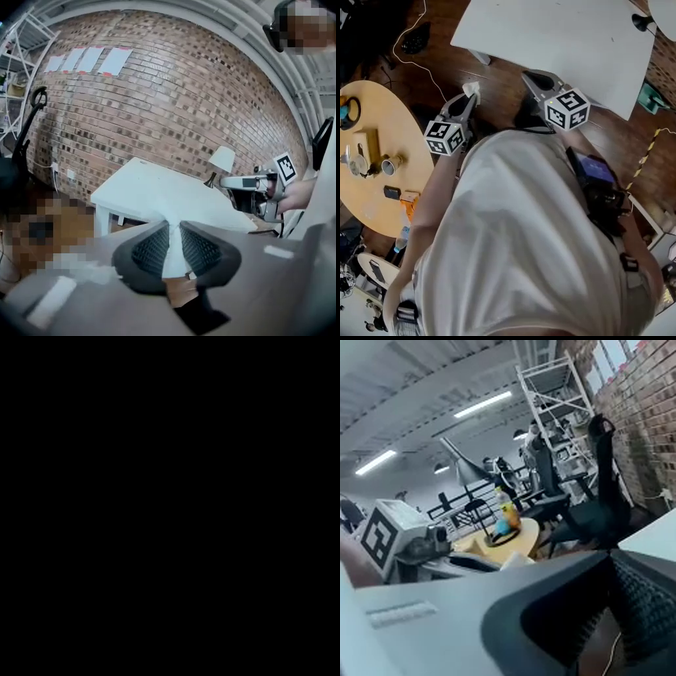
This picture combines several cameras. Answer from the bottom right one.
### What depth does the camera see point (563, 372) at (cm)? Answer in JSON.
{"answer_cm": 208.1}

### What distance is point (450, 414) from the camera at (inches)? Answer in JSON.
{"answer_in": 177.0}

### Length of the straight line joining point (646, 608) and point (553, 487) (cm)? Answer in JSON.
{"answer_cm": 202.7}

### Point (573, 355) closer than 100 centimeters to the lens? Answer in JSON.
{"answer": false}

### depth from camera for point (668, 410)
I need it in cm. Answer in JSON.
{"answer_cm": 67.2}

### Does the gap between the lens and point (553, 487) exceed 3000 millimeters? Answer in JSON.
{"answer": false}

